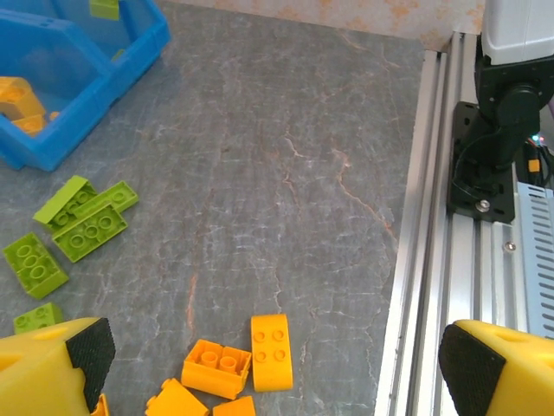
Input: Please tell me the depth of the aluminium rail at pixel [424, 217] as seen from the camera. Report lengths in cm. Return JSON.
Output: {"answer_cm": 38.6}
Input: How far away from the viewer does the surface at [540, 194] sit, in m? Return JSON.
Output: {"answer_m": 0.402}
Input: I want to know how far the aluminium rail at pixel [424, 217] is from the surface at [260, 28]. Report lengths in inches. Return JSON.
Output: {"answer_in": 18.2}
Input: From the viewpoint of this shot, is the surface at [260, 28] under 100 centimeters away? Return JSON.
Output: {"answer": true}
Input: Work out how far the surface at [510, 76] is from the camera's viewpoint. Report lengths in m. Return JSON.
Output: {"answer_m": 0.317}
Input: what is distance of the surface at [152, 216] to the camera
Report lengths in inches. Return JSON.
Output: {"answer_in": 15.2}
